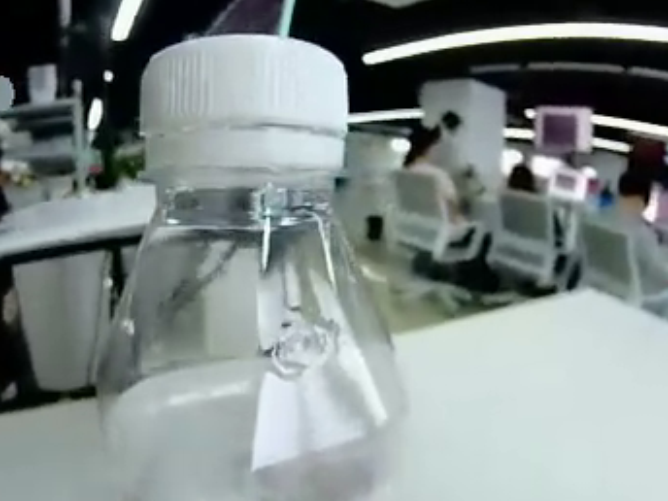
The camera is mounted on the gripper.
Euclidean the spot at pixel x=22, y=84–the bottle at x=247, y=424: 4.76 m
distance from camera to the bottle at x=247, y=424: 0.05 m
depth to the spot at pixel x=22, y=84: 3.16 m
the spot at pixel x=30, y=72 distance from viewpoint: 3.13 m
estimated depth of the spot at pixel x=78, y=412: 0.25 m
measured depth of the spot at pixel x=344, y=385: 0.06 m
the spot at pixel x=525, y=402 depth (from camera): 0.32 m
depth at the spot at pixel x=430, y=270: 2.99 m
